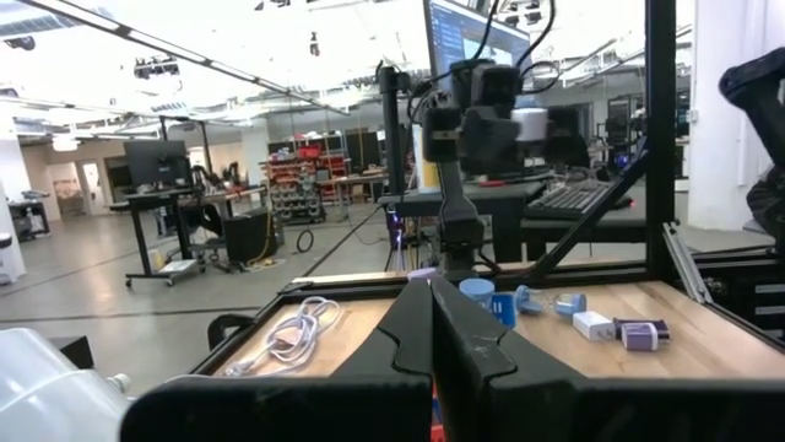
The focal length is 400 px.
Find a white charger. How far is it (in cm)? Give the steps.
Position in the image: (593, 324)
Opposite edges: (573, 325), (613, 325)
Size in pixels = 613 - 573 = 40 px
True size ~ 5.3 cm
Distance from the camera = focal length * true size / size in pixels = 400 * 5.3 / 40 = 53.0 cm
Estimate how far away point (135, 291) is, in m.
3.843
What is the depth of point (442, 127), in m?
0.462
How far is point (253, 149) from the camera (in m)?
5.439
